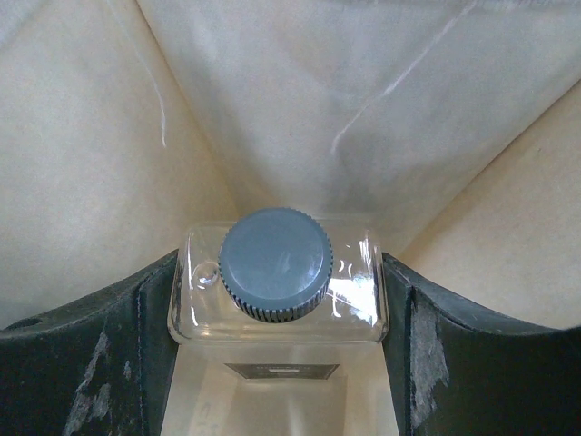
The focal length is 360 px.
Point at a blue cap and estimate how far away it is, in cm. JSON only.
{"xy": [275, 261], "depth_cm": 10.5}
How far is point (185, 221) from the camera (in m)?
0.14
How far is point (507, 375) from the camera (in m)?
0.06
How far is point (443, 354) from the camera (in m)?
0.08
